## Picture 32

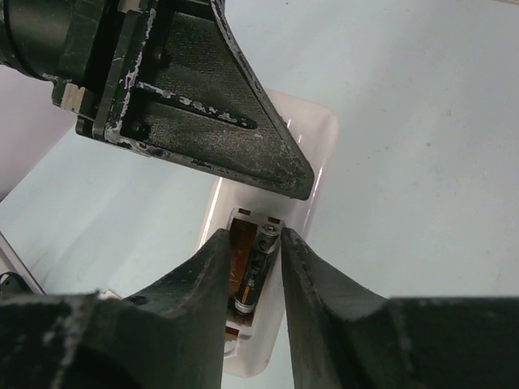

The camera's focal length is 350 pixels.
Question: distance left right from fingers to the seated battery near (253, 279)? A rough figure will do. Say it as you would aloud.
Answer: one millimetre left

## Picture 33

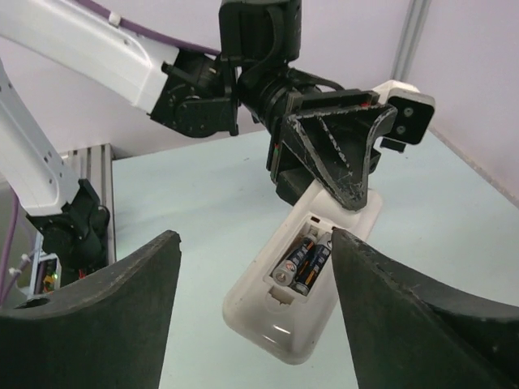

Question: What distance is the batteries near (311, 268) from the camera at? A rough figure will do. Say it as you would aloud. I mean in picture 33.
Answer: one hundred seventy-nine millimetres

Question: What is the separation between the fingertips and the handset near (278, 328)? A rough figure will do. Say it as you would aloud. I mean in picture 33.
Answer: forty-six millimetres

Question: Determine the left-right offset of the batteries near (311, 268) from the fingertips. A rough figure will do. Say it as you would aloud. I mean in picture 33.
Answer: twenty-nine millimetres right

